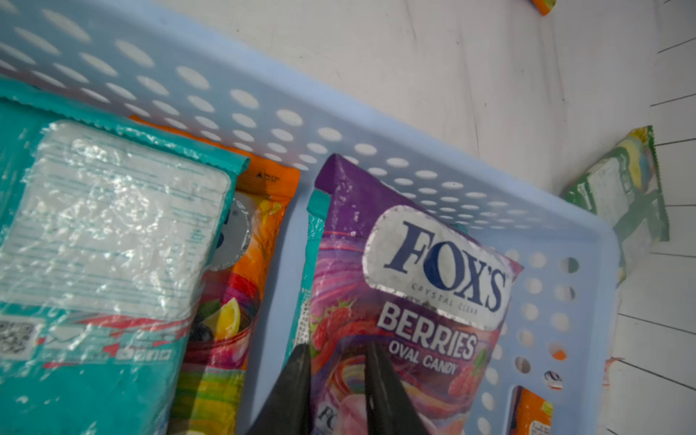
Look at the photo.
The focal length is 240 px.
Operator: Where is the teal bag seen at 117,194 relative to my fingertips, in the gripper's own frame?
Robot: Left by 8 centimeters, then up by 6 centimeters, then forward by 2 centimeters
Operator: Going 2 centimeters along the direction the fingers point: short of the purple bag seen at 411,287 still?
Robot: No
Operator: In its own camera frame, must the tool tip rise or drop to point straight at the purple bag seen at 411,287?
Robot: Up
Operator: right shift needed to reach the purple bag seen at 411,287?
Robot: Yes
